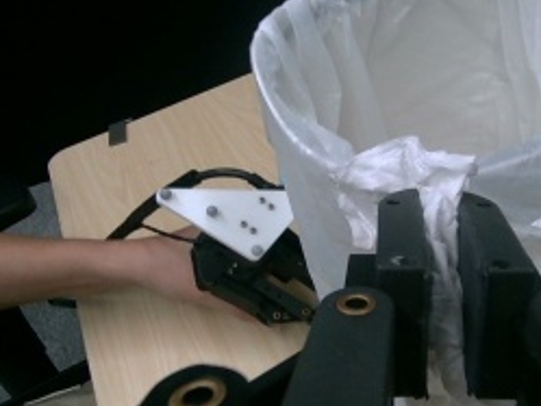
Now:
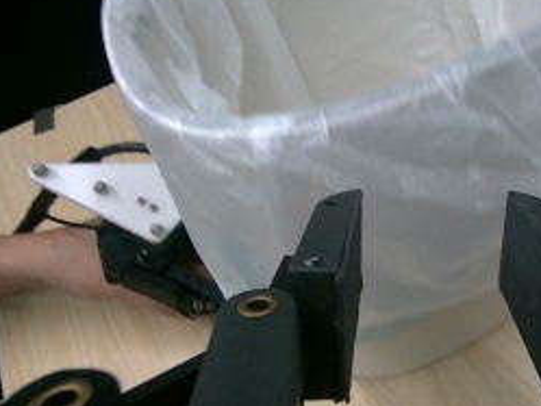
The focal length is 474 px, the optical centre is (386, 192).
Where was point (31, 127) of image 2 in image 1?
[106, 138]
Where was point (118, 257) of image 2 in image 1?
[212, 268]
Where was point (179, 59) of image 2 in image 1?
[300, 105]
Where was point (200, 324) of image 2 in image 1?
[272, 330]
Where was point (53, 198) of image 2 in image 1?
[152, 210]
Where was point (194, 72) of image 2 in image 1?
[311, 115]
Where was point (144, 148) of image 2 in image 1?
[240, 171]
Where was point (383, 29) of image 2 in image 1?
[451, 77]
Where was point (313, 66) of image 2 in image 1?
[389, 106]
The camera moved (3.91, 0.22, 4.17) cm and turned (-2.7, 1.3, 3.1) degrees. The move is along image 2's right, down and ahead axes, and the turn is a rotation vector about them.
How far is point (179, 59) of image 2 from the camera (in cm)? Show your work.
Match in image 1: (300, 105)
Lens distortion: small
Without the rotation = (300, 105) rotated by (2.7, -1.3, -3.1) degrees = (283, 86)
Shift in x = 283 − 179 = 104 px
Pixels from centre = 283 − 386 = -103 px
Depth = (focal length × move right − pixels from centre × move ahead) / shift = (474 × 3.91 − (-103) × 4.17) / 104 = (1853.34 − (-429.51)) / 104 = 2282.85 / 104 = 22.0 cm
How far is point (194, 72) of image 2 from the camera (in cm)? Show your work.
Match in image 1: (311, 115)
Lens distortion: small
Without the rotation = (311, 115) rotated by (2.7, -1.3, -3.1) degrees = (295, 96)
Shift in x = 295 − 194 = 101 px
Pixels from centre = 295 − 386 = -91 px
Depth = (focal length × move right − pixels from centre × move ahead) / shift = (474 × 3.91 − (-91) × 4.17) / 101 = (1853.34 − (-379.47)) / 101 = 2232.81 / 101 = 22.1 cm
